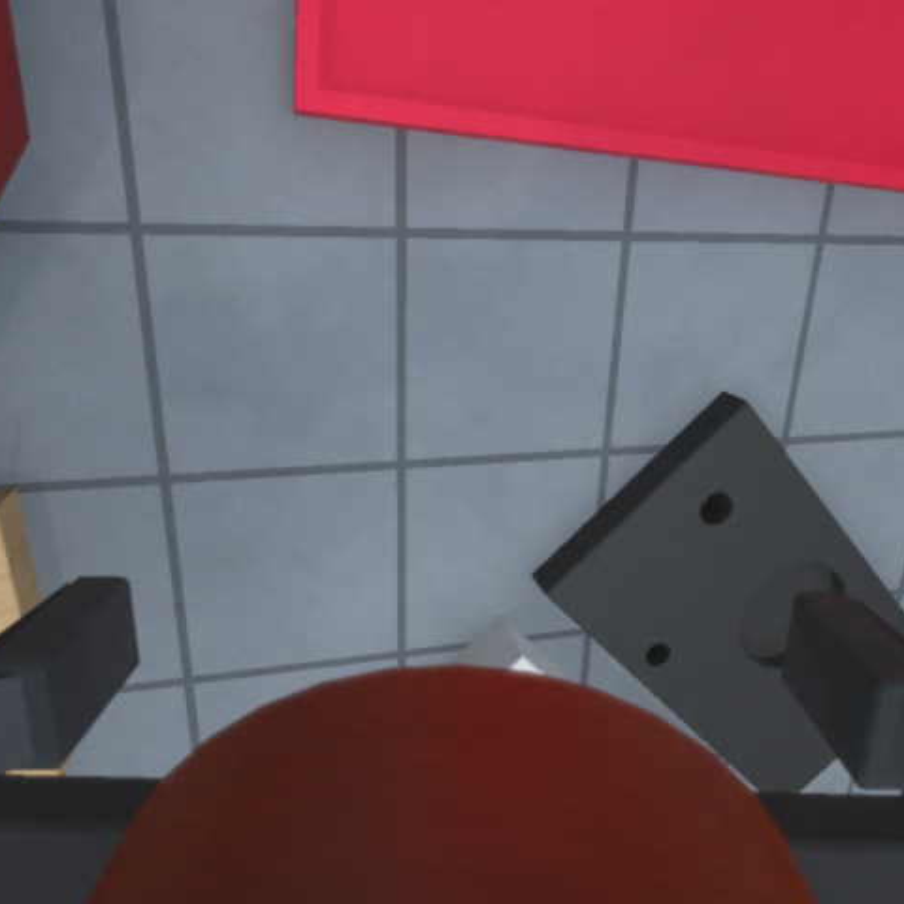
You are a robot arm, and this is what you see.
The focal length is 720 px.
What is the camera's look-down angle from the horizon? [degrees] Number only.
67

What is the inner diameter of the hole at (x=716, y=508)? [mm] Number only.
10

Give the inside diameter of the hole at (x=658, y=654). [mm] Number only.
8

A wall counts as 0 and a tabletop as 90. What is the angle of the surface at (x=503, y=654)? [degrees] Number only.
0

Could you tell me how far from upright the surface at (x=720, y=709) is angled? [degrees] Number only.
90

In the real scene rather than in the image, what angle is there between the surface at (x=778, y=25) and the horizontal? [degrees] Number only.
0

